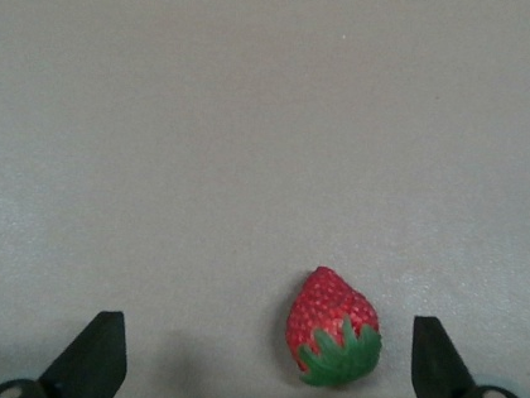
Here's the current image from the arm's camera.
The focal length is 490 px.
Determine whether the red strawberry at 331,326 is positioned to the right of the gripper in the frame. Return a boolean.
True
